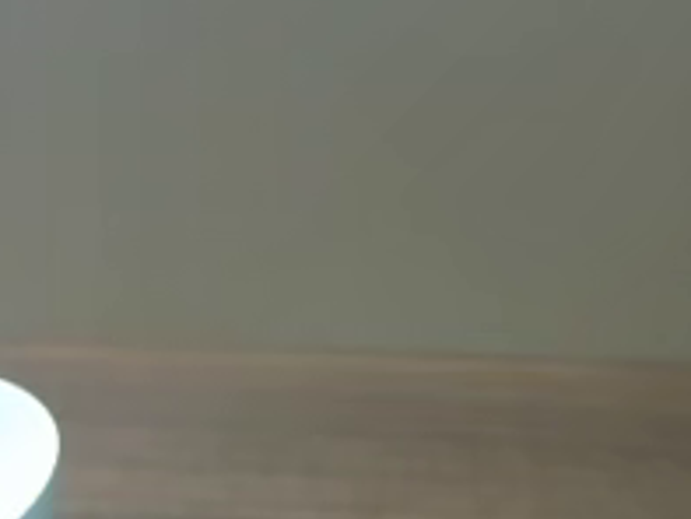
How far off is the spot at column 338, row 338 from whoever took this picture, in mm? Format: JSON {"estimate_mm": 650}
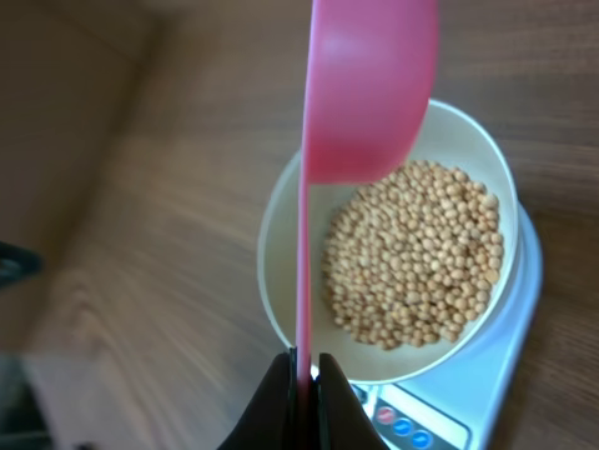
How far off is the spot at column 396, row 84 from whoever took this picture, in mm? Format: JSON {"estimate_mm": 98}
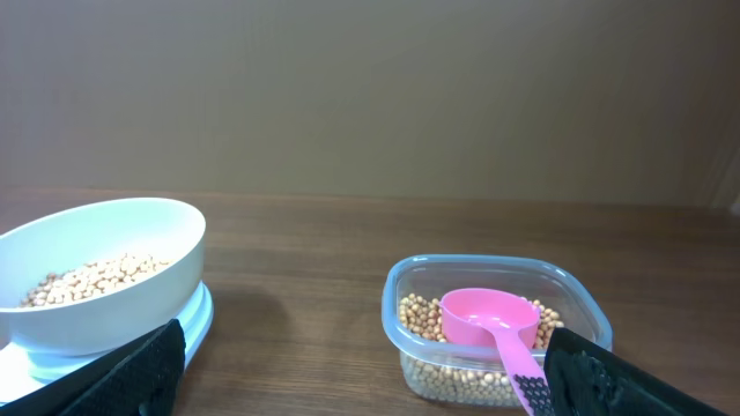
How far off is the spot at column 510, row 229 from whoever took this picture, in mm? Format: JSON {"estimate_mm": 538}
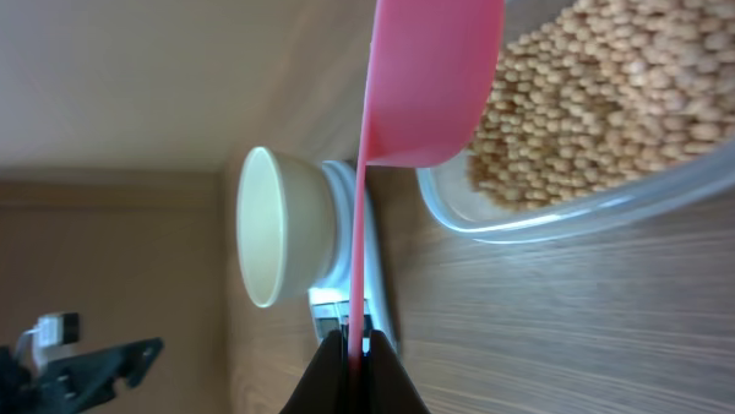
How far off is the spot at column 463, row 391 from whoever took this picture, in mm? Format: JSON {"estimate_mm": 302}
